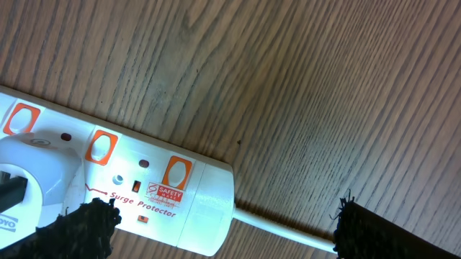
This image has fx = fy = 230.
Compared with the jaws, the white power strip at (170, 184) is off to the left.
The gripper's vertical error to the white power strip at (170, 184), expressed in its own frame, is 3.1 cm down.
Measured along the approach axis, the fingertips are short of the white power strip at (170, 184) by 5.8 cm.
